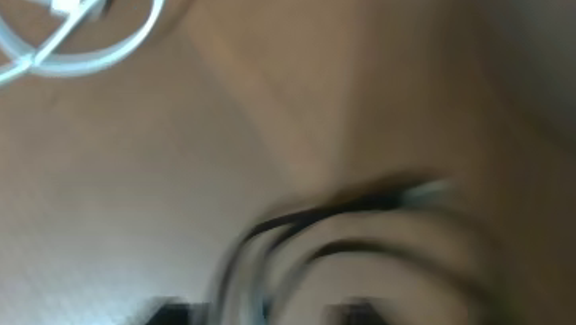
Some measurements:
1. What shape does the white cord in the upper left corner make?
It bends into a curved loop that crosses over itself.
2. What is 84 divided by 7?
12
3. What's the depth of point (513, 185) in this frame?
It's about 11.0 inches away.
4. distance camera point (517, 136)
Somewhere near 11.1 inches.
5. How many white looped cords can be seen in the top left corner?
One
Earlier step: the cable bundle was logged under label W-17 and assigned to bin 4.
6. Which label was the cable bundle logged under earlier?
W-17
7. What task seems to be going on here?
Possibly handling or sorting cables
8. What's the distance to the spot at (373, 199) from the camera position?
It's 10.6 inches away.
